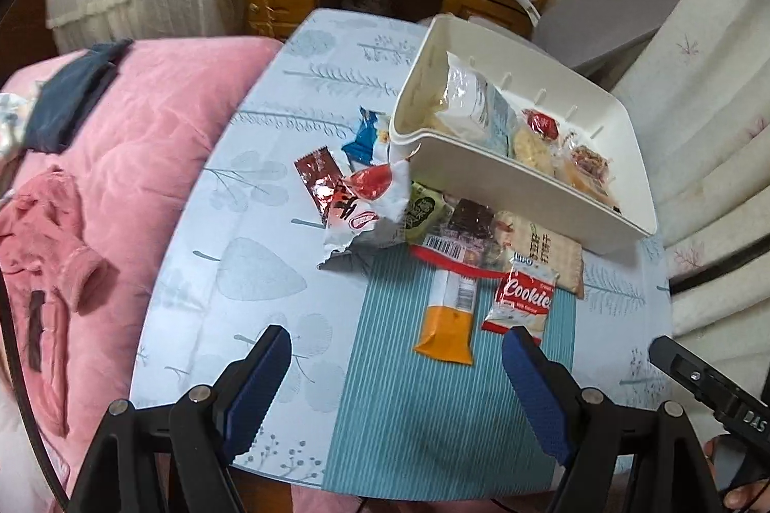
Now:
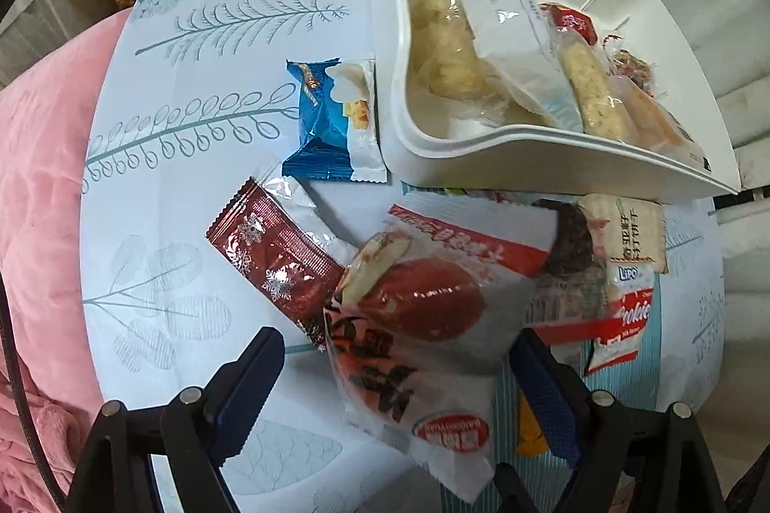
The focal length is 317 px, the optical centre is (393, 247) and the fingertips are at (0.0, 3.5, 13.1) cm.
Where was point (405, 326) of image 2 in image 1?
[363, 188]
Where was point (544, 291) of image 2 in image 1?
[450, 238]
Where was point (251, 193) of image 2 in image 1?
[323, 152]
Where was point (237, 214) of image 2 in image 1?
[313, 157]
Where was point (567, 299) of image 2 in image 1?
[467, 251]
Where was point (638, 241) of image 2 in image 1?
[547, 256]
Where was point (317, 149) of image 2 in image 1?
[359, 145]
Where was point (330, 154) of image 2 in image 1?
[364, 149]
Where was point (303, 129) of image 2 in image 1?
[356, 136]
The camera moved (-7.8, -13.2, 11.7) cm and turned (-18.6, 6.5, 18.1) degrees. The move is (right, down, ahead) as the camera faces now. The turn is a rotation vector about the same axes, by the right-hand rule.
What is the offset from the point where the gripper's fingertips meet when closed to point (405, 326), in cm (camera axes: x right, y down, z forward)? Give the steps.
Same point in image 1: (363, 188)
Lens distortion: small
Without the rotation = (363, 188) rotated by (18.6, -6.5, -18.1) degrees = (283, 90)
Parallax in y = 90 − 326 = -236 px
Pixels from centre = 90 − 247 = -157 px
Depth = (focal length × move down − pixels from centre × move ahead) / parallax = (317 × (-13.2) − (-157) × 11.7) / (-236) = (-4184.4 − (-1836.9)) / (-236) = -2347.5 / (-236) = 9.9 cm
Right of the camera = (x − centre x) × depth / focal length = (405 − 393) × 9.9 / 317 = 0.4 cm
Down from the camera = (y − centre y) × depth / focal length = (326 − 247) × 9.9 / 317 = 2.5 cm
Offset = (right, down, depth) − fingertips = (0.4, 2.5, 9.9) − (0.0, 3.5, 13.1) = (0.4, -1.0, -3.2) cm
Between the fingers? maybe
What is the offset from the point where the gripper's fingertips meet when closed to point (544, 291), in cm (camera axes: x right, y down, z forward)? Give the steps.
Same point in image 1: (450, 238)
Lens distortion: small
Without the rotation = (450, 238) rotated by (18.6, -6.5, -18.1) degrees = (394, 120)
Parallax in y = 120 − 291 = -171 px
Pixels from centre = 120 − 247 = -127 px
Depth = (focal length × move down − pixels from centre × move ahead) / parallax = (317 × (-13.2) − (-127) × 11.7) / (-171) = (-4184.4 − (-1485.9)) / (-171) = -2698.5 / (-171) = 15.8 cm
Right of the camera ≈ 8.3 cm
Down from the camera ≈ 2.3 cm
Offset = (right, down, depth) − fingertips = (8.3, 2.3, 15.8) − (0.0, 3.5, 13.1) = (8.3, -1.2, 2.7) cm
Between the fingers? no
